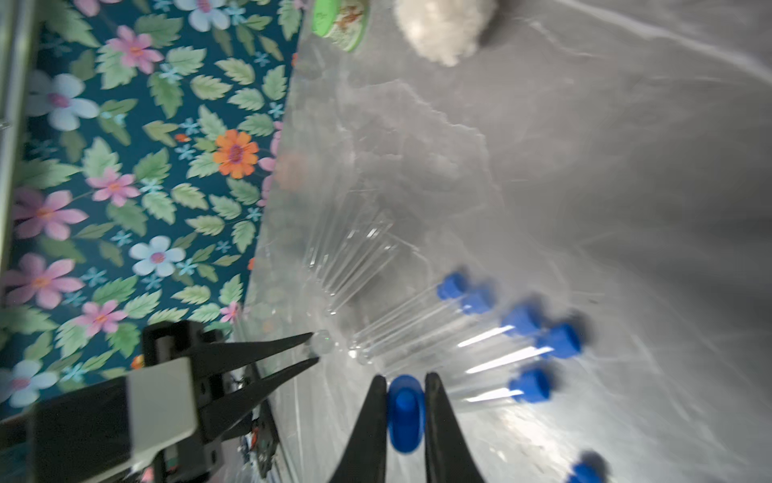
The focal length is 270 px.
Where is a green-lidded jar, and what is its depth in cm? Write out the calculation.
Location: (331, 27)
Edges: (312, 25), (365, 25)
Span in pixels = 365 - 312 = 53 px
Real span ~ 7.3 cm
Distance = focal length * real span / span in pixels = 270 * 7.3 / 53 = 37.2 cm
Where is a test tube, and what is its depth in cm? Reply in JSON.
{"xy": [529, 388], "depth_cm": 14.6}
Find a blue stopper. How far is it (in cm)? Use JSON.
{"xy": [405, 393], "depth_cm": 8.5}
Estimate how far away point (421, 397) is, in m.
0.085
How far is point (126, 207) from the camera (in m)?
0.557
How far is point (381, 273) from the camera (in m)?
0.277
